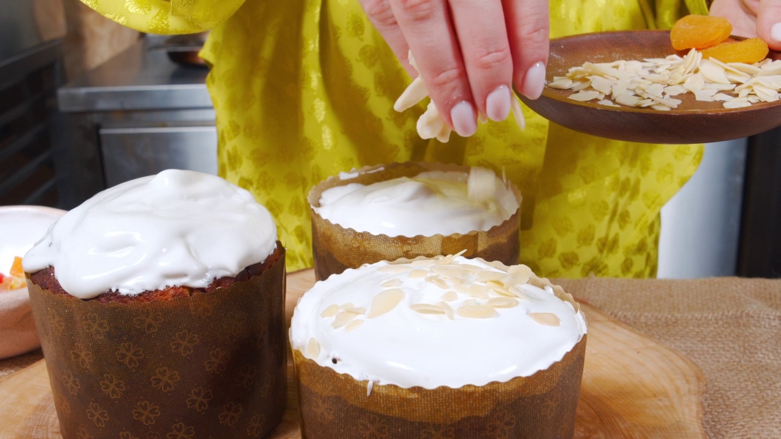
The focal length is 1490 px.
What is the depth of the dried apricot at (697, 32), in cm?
70.3
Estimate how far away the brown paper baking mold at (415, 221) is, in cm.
67.5
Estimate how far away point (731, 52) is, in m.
0.69
